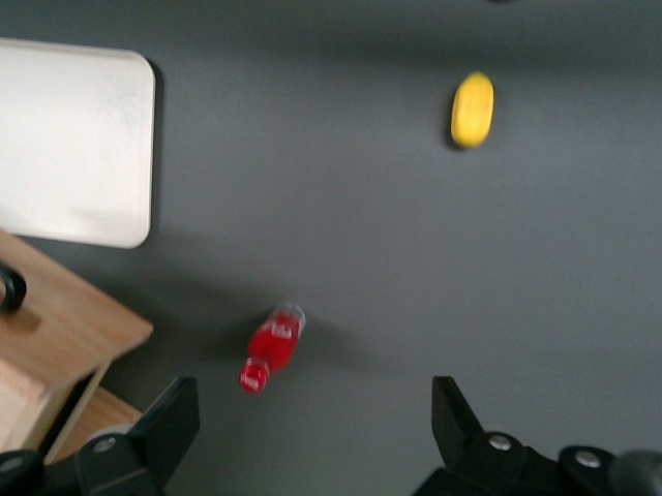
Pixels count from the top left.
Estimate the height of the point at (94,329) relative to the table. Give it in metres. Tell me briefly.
Relative to the table, the height of the point at (94,329) is 0.229 meters.

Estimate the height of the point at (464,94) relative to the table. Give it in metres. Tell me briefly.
Measured up from the table, the point at (464,94) is at 0.034 meters.

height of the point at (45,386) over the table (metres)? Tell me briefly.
Relative to the table, the height of the point at (45,386) is 0.313 meters.

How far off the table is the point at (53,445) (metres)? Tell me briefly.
The point at (53,445) is 0.229 meters above the table.

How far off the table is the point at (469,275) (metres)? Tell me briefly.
The point at (469,275) is 0.000 meters above the table.

